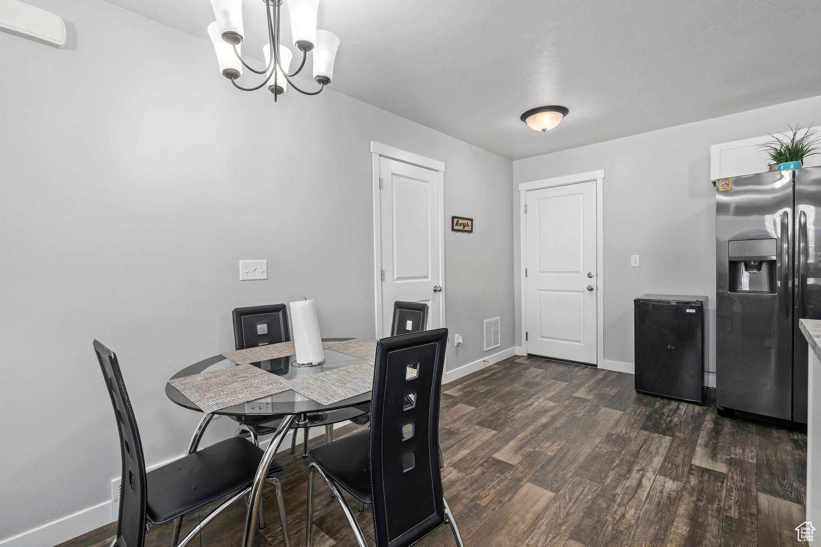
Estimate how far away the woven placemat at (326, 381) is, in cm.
140.9
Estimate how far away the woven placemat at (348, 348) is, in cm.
200.0
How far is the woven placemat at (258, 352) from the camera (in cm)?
189.6
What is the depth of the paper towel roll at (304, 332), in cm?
163.3
